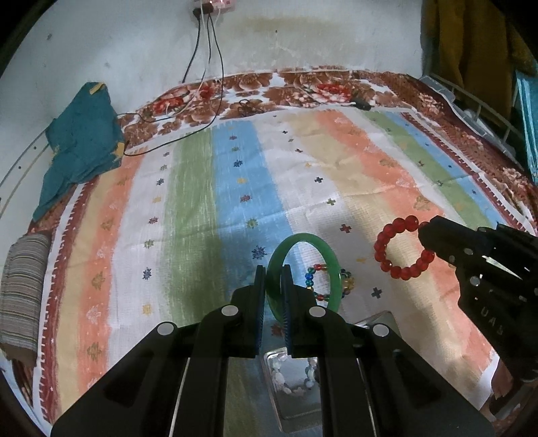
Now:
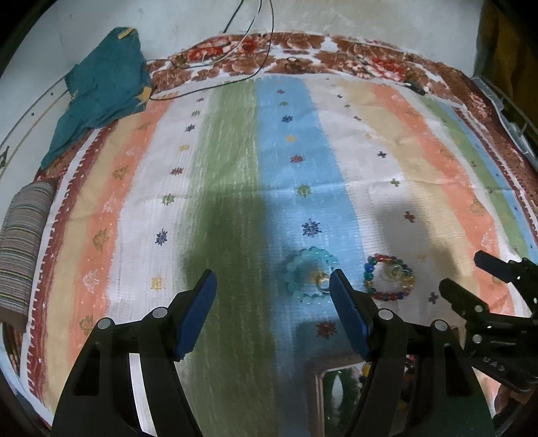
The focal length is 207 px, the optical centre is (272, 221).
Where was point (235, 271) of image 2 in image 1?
[203, 292]
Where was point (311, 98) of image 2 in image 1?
[259, 139]
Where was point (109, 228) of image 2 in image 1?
[104, 270]
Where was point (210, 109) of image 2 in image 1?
[175, 162]
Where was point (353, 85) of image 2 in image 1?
[298, 117]
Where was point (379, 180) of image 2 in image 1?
[316, 203]
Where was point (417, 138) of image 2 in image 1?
[357, 156]
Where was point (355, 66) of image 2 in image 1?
[301, 97]
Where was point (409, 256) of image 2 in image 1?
[347, 261]
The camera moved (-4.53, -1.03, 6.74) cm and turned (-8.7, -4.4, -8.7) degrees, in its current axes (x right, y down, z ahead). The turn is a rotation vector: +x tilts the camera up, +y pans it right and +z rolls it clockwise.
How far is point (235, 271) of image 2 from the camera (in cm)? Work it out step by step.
In image 1: (203, 292)
Lens distortion: too large to triangulate
Estimated depth ≈ 21.5 cm
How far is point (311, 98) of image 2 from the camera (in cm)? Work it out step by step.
In image 1: (259, 139)
Lens distortion: too large to triangulate
Estimated depth ≈ 39.0 cm
